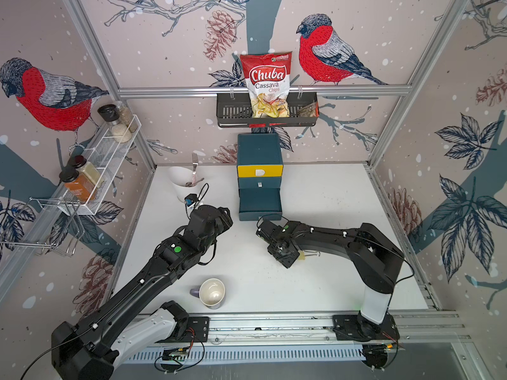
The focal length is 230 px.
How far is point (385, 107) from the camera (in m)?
1.06
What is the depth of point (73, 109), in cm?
75.6
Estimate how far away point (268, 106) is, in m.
0.87
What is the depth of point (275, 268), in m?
0.88
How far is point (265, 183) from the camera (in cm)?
100.1
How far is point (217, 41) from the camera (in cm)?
84.2
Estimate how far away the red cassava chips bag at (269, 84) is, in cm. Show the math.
Endpoints: (247, 84), (291, 84)
True size: about 16.2 cm
Size in pixels = 291 - 247 = 44 px
Distance from the camera = focal length * true size / size in pixels = 230 * 16.2 / 44 = 84.7 cm
